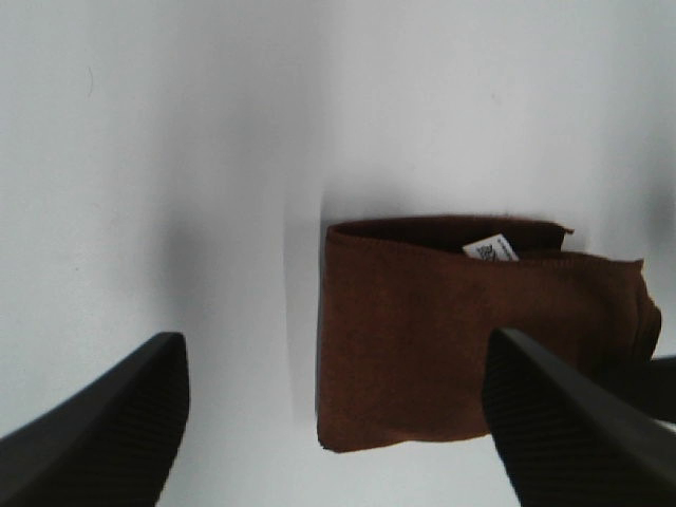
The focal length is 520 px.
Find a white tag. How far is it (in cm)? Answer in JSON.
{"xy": [491, 248], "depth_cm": 28.2}
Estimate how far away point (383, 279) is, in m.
0.25
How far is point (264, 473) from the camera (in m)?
0.28
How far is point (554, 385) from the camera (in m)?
0.09
